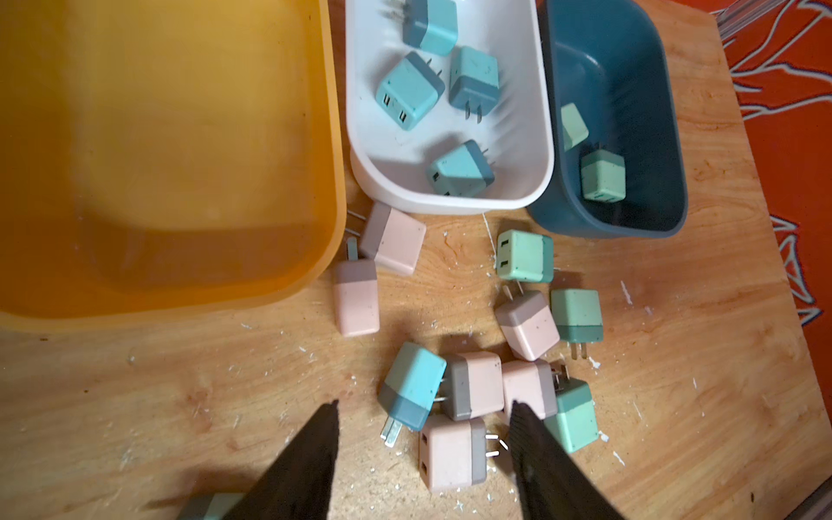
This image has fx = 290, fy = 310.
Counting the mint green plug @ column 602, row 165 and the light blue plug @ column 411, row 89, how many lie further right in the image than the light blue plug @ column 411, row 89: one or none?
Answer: one
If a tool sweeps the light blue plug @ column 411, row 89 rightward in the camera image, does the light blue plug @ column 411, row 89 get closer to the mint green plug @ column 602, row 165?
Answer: yes
